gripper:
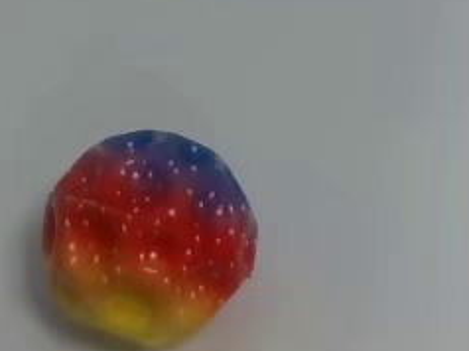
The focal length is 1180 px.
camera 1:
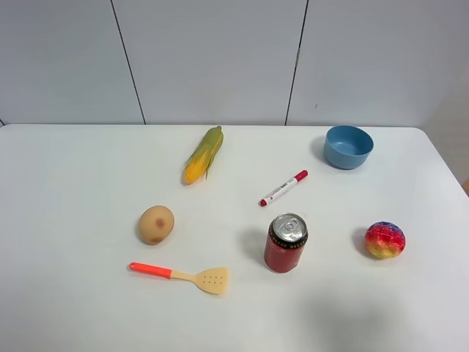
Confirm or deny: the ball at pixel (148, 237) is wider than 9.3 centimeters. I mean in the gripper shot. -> No.
